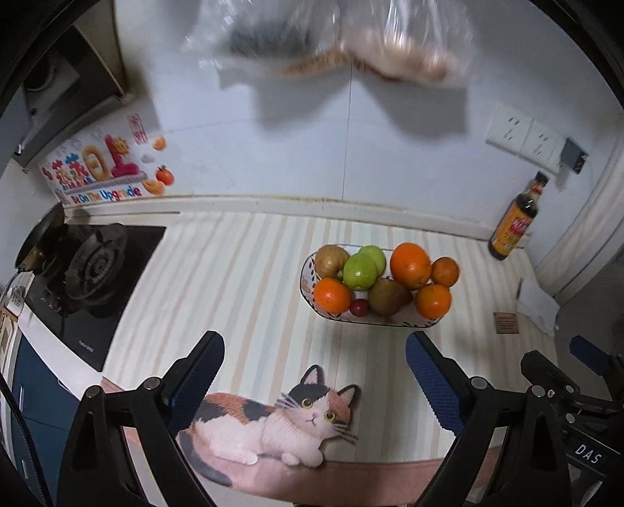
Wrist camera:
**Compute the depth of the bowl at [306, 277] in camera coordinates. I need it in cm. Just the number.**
41.7

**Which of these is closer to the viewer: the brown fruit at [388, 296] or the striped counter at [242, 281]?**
brown fruit

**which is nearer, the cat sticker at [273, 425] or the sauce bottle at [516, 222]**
cat sticker

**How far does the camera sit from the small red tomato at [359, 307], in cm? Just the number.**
36.9

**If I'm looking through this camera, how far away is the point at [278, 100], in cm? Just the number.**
33.5

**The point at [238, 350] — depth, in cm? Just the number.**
36.1

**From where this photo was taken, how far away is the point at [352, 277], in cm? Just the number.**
35.6

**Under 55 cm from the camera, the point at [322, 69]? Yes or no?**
yes

